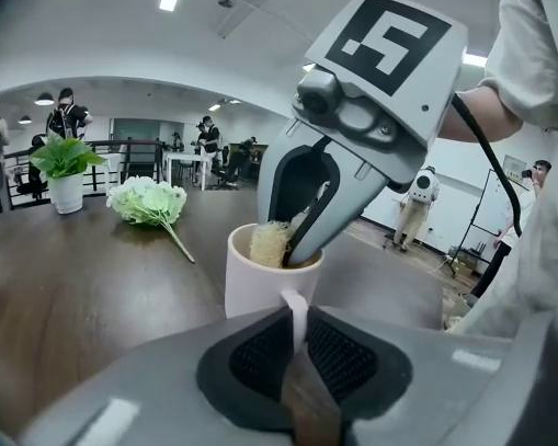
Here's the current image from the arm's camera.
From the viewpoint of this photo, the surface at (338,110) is 86 mm away.
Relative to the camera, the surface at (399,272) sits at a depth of 285 mm.
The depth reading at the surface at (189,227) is 336 mm.
